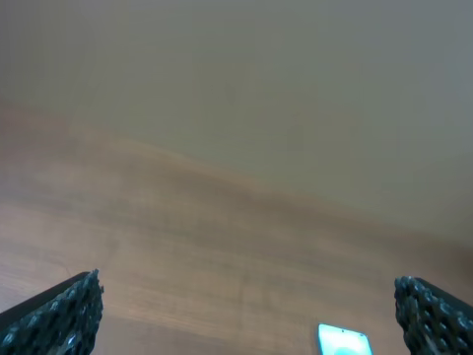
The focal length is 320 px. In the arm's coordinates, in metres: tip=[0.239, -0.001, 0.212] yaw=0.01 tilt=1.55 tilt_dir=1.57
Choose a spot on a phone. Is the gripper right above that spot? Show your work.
Phone: at (332, 335)
Where the gripper would land: below the image
Gap right in the image: about 0.181 m
Gap up in the image: about 0.186 m
Image right, in the arm's axes = (cos(yaw), sin(yaw)) = (cos(0.01), sin(0.01)) = (1.000, 0.010)
Image up, in the arm's axes = (-sin(yaw), cos(yaw)) = (-0.010, 1.000)
Move = gap right * image right + gap up * image up = 0.181 * (1.000, 0.010) + 0.186 * (-0.010, 1.000) = (0.179, 0.188) m
New position = tip + move = (0.239, -0.001) + (0.179, 0.188) = (0.418, 0.187) m
Length of the move = sqrt(0.179^2 + 0.188^2) = 0.260 m
Lined up (within 0.02 m)? 0.260 >= 0.02, so no
